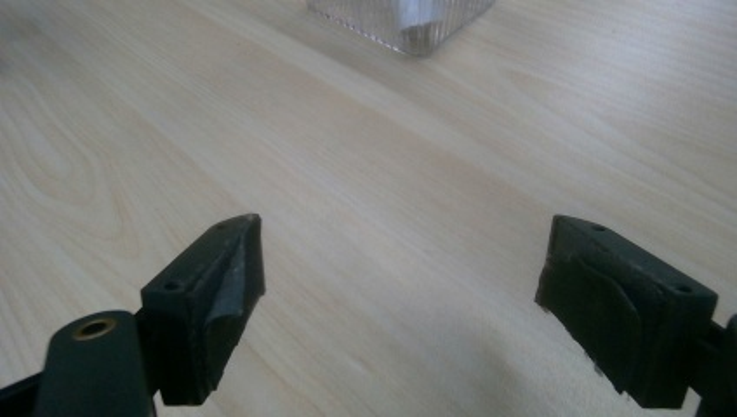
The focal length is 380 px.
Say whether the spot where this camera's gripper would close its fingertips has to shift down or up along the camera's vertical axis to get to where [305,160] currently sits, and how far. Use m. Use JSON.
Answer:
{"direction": "up", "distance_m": 0.030}

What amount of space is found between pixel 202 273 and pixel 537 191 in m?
0.143

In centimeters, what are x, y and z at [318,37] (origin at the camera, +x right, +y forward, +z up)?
(-3.0, 23.5, 10.7)

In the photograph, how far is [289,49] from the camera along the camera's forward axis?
0.231 m

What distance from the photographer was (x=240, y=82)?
0.219 meters

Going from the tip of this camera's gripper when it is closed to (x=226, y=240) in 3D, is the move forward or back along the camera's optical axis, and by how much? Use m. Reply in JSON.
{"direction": "back", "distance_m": 0.032}

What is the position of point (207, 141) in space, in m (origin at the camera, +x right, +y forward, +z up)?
(-0.083, 0.196, 0.035)

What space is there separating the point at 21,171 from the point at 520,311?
251mm

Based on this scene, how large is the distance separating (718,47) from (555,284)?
20.8 cm

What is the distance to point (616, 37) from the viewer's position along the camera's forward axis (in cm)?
21.2

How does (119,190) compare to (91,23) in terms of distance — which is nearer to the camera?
(119,190)

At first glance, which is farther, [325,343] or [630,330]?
[325,343]

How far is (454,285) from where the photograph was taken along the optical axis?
0.478ft

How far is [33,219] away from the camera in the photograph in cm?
17.9

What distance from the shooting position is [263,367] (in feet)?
0.446

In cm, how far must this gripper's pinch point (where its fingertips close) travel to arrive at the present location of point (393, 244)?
4.5

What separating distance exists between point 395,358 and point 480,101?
0.133 metres

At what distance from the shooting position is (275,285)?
0.497 feet

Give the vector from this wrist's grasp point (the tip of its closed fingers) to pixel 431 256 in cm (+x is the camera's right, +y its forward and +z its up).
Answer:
(1.7, 4.0, -1.3)

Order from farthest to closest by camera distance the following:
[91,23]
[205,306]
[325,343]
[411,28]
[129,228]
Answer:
[91,23] > [411,28] > [129,228] > [325,343] > [205,306]

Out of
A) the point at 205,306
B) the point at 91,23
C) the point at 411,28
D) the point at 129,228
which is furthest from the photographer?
the point at 91,23

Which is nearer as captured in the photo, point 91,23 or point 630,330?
point 630,330

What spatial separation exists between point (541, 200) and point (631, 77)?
0.316 ft

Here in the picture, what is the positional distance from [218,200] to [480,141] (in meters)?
0.127

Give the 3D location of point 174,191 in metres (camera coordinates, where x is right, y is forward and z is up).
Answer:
(-0.093, 0.181, 0.008)

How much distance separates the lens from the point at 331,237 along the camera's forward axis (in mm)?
161

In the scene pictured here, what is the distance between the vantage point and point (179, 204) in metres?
0.177
